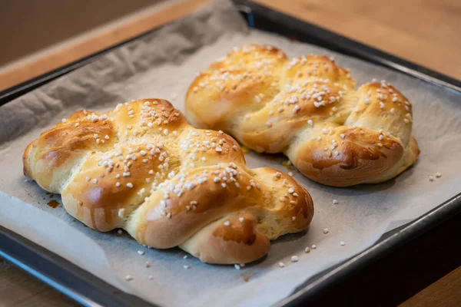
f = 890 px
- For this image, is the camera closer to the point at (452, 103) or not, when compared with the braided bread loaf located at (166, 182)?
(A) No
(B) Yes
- (A)
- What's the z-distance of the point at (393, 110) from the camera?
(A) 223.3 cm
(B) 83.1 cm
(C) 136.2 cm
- (B)
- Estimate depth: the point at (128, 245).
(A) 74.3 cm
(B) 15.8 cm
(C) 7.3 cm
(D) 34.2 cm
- (A)
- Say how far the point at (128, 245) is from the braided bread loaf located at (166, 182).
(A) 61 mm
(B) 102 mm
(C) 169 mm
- (A)
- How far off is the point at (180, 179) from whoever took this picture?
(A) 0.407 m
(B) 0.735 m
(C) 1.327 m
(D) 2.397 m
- (B)
